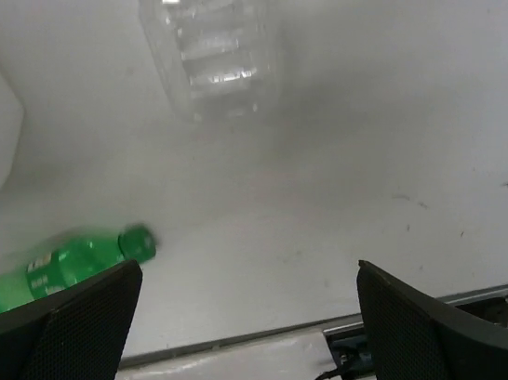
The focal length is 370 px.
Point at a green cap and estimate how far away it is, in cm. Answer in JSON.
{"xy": [136, 241], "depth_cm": 30.4}
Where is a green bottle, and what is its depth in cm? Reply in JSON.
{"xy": [86, 255], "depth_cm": 29.9}
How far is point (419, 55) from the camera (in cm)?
23.4
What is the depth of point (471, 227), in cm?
32.4
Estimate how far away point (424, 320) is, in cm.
8.9
